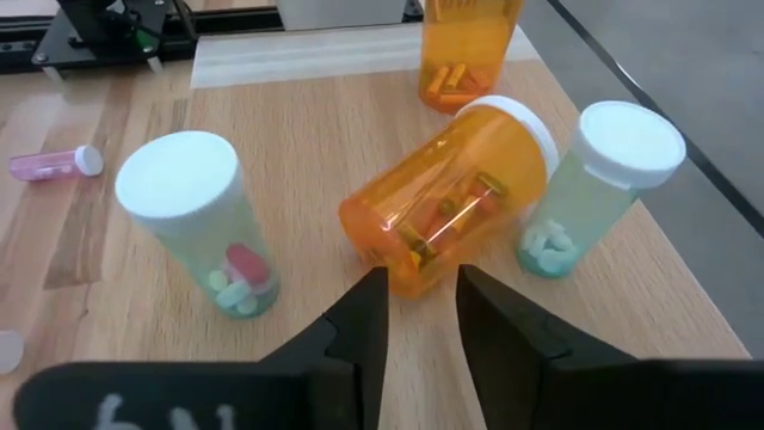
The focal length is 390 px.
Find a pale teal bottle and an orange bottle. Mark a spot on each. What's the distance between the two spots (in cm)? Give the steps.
Pale teal bottle: pixel (624, 155), depth: about 9.3 cm
Orange bottle: pixel (420, 215), depth: about 12.3 cm
Gap in the image plane: about 4.9 cm
Depth gap = 12.3 - 9.3 = 3.0 cm
Straight-line distance = sqrt(gap in the image plane^2 + depth gap^2) = sqrt(4.9^2 + 3.0^2) = 5.7 cm
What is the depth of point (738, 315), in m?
1.16
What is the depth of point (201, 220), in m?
0.08
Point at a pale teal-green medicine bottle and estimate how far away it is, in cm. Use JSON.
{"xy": [179, 186], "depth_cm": 8.3}
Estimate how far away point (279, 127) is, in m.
0.18
